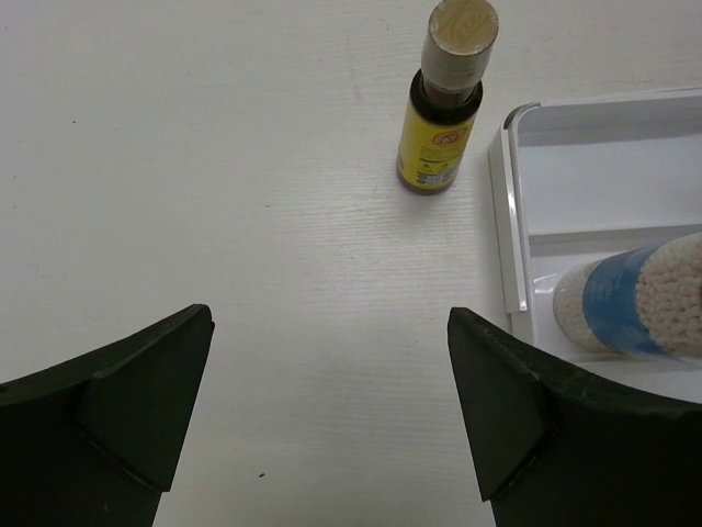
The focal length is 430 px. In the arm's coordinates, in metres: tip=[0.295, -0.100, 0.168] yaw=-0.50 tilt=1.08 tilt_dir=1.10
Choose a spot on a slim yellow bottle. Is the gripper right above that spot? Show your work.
Slim yellow bottle: pixel (462, 33)
Spot straight below the gripper: (346, 335)
Error right in the picture: about 0.051 m
Error up in the picture: about 0.111 m
Picture right, in the arm's axes = (cos(yaw), sin(yaw)) = (cos(-0.50), sin(-0.50)) = (0.878, -0.479)
Picture up, in the arm's axes = (-sin(yaw), cos(yaw)) = (0.479, 0.878)
Move = error right * picture right + error up * picture up = 0.051 * (0.878, -0.479) + 0.111 * (0.479, 0.878) = (0.098, 0.073) m
Goal = tip + move = (0.295, -0.100) + (0.098, 0.073) = (0.393, -0.027) m
Length of the move = sqrt(0.098^2 + 0.073^2) = 0.122 m
Lined up (within 0.02 m)? 0.122 >= 0.02, so no
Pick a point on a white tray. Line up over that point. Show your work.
White tray: pixel (598, 176)
Spot straight below the gripper: (346, 335)
Error right in the picture: about 0.175 m
Error up in the picture: about 0.109 m
Picture right, in the arm's axes = (cos(yaw), sin(yaw)) = (cos(-0.50), sin(-0.50)) = (0.878, -0.479)
Picture up, in the arm's axes = (-sin(yaw), cos(yaw)) = (0.479, 0.878)
Move = error right * picture right + error up * picture up = 0.175 * (0.878, -0.479) + 0.109 * (0.479, 0.878) = (0.206, 0.012) m
Goal = tip + move = (0.295, -0.100) + (0.206, 0.012) = (0.501, -0.088) m
Length of the move = sqrt(0.206^2 + 0.012^2) = 0.206 m
Lined up to begin with (within 0.02 m)? 0.206 >= 0.02, so no
